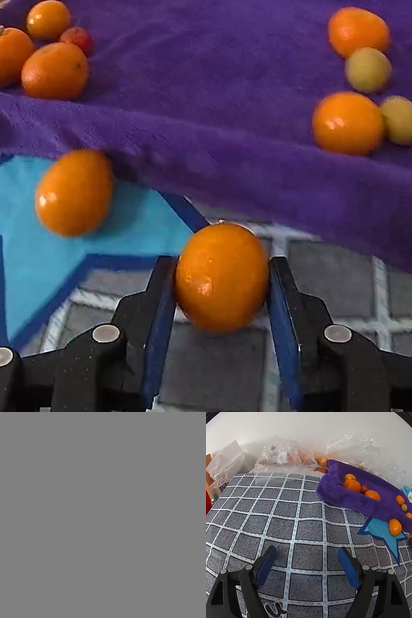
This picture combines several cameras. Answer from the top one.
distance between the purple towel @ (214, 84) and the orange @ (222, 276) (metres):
0.125
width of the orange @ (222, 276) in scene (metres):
0.029
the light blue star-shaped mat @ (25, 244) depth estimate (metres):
0.144
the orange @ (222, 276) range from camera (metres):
0.101
